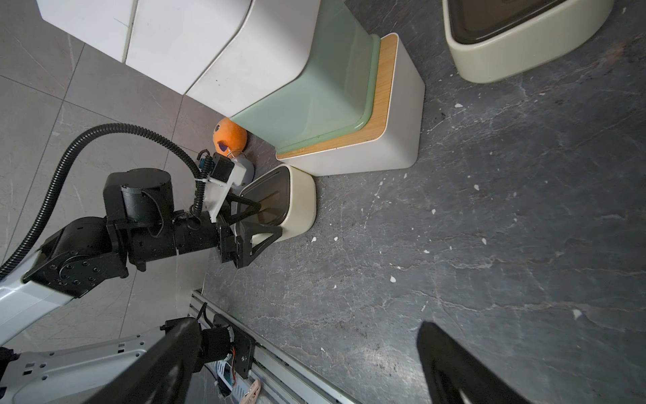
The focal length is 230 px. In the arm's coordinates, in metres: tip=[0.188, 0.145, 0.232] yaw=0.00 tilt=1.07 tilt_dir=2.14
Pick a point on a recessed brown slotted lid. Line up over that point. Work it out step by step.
Recessed brown slotted lid: pixel (481, 19)
Going straight down, the gripper lands at: (458, 312)
Gap right in the picture ≈ 0.090 m
Gap up in the picture ≈ 0.256 m
Picture right, in the arm's axes = (cos(yaw), sin(yaw)) = (cos(0.00), sin(0.00)) = (1.000, 0.000)
Picture up, in the arm's axes = (-sin(yaw), cos(yaw)) = (0.000, 1.000)
Move = gap right * picture right + gap up * picture up = 0.090 * (1.000, 0.000) + 0.256 * (0.000, 1.000) = (0.090, 0.256) m
Target = tip + move = (0.188, 0.145) + (0.090, 0.256) = (0.278, 0.401) m
Length of the move = sqrt(0.090^2 + 0.256^2) = 0.271 m
Lined up to begin with (within 0.02 m)? 0.271 >= 0.02, so no
